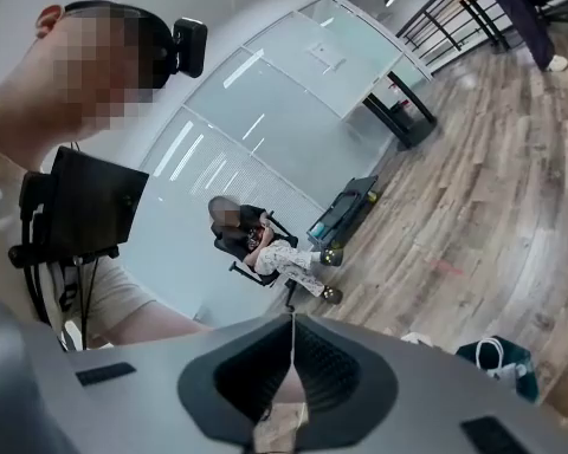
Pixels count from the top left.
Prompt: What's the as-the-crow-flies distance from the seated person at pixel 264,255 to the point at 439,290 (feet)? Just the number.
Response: 3.8

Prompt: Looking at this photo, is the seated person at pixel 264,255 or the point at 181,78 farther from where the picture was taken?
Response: point at 181,78

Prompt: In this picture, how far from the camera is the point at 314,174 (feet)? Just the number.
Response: 7.1

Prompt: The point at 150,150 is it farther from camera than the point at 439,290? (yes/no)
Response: Yes

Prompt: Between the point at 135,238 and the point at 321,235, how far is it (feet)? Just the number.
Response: 8.0

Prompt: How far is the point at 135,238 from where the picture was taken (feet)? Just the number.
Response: 6.8

